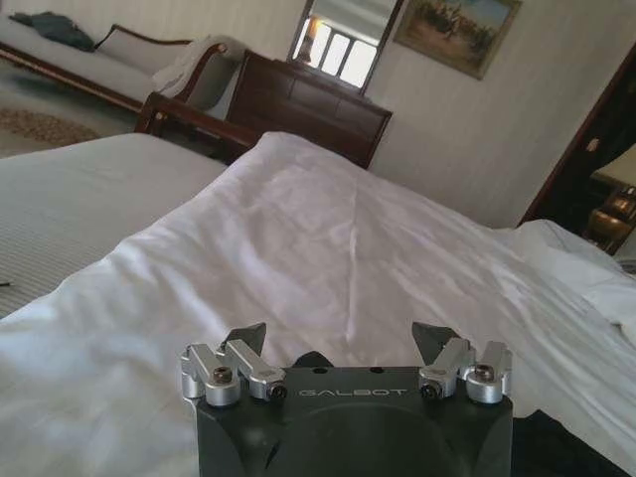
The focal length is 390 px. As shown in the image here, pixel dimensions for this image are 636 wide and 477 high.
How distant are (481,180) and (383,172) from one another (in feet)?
2.85

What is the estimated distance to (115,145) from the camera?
1.23 m

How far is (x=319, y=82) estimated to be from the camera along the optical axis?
9.261 ft

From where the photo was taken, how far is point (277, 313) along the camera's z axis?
45.3cm

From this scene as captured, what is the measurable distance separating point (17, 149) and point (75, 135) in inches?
19.53

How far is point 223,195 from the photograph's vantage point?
711mm

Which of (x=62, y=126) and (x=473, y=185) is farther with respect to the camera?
(x=473, y=185)

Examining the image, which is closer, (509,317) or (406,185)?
(509,317)

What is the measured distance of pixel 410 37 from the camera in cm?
307.1

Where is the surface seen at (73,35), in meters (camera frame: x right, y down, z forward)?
(-1.769, -1.496, 2.800)

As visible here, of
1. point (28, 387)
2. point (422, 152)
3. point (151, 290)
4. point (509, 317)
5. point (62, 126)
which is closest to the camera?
point (28, 387)

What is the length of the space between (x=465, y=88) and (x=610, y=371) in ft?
9.83

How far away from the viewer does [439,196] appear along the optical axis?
3.51 m

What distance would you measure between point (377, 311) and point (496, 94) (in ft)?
10.74

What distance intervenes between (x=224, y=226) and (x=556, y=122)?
353.2 cm

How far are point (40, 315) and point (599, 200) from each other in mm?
3720

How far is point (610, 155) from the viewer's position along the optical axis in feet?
9.95

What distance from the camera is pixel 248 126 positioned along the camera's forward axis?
9.708 feet

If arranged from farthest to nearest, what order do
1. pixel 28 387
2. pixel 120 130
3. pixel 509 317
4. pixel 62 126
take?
1. pixel 120 130
2. pixel 62 126
3. pixel 509 317
4. pixel 28 387

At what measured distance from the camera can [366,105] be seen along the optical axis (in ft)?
9.38

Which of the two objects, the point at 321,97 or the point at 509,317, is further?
the point at 321,97

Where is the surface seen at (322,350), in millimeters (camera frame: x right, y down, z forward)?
(4, 113, 414)

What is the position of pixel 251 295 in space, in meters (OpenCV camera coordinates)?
(-0.079, 0.063, 0.466)
